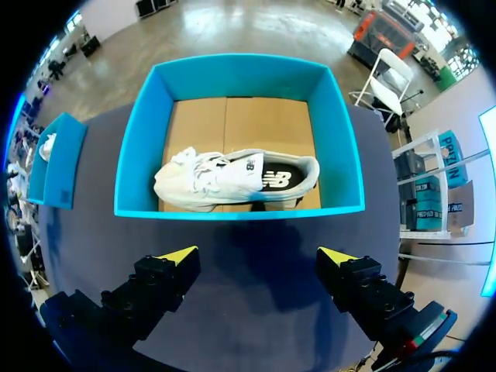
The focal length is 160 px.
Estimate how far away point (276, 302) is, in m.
0.30
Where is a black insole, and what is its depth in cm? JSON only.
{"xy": [280, 177], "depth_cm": 28.8}
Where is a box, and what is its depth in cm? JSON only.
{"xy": [221, 75], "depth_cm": 28.1}
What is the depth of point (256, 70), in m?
0.28
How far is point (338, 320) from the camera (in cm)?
30.4
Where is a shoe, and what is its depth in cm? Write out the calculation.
Position in the image: (197, 182)
Endpoints: (235, 203), (237, 151)
Size in the image = √((237 - 235)² + (203 - 151)²) = 52 px
Actual size ≈ 7.7 cm
Distance from the camera = focal length · actual size / size in the image = 160 · 7.7 / 52 = 23.7 cm
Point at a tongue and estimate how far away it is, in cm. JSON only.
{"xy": [242, 172], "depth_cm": 21.7}
